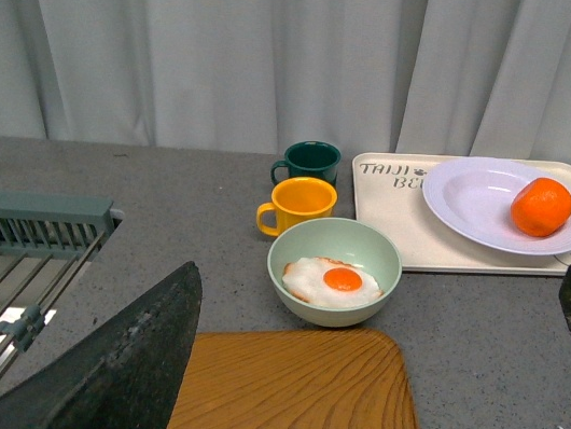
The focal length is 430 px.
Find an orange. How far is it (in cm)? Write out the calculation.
Position in the image: (543, 206)
Edges: (520, 229), (563, 186)
Size in pixels = sqrt((563 - 520)^2 + (229 - 186)^2) = 61 px
Actual size ≈ 7.5 cm
Distance = focal length * actual size / size in pixels = 430 * 7.5 / 61 = 52.9 cm
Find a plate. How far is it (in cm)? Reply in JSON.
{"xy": [471, 192], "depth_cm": 65.9}
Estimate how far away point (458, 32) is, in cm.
59.7
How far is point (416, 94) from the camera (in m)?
0.65
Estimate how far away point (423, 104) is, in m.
0.66
